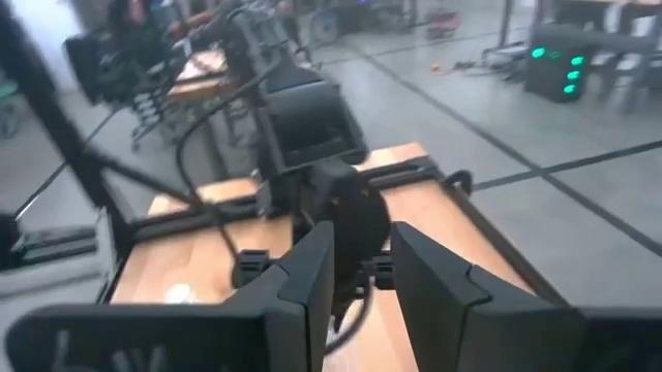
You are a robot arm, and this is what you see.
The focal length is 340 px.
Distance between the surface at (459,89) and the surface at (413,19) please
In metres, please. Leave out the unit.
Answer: 2.03
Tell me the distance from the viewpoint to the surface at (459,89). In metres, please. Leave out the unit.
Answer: 3.51
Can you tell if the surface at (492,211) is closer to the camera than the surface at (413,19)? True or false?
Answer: True.
